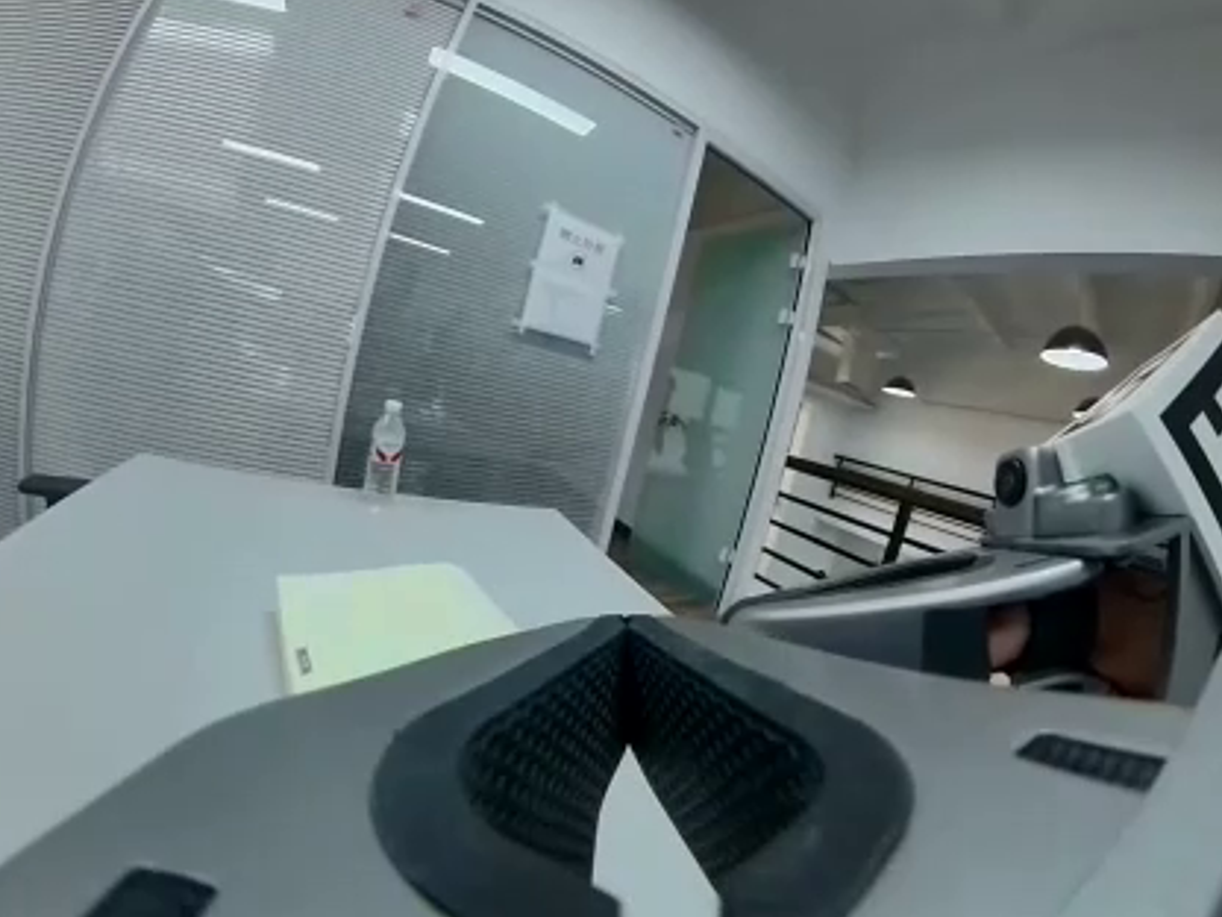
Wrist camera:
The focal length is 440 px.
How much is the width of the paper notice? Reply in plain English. It's about 1.0 feet across.
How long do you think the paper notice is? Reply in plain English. 1.5 feet or so.
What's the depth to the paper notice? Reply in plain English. It's about 5.2 feet away.
